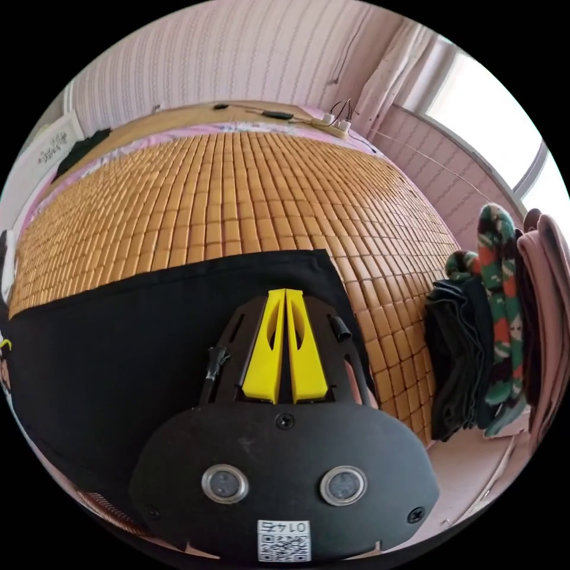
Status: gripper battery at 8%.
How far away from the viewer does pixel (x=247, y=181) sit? roughly 8.4 in
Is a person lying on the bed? No, nobody is.
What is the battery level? The gripper battery is at 8%.
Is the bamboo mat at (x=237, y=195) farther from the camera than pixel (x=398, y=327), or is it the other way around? the bamboo mat at (x=237, y=195)
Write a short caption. A gripper with yellow fingers hovers over black fabric on a tiled mat, with folded clothes stacked to the right.
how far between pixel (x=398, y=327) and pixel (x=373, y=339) roughly 1.6 in
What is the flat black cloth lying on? The tan tiled mat.
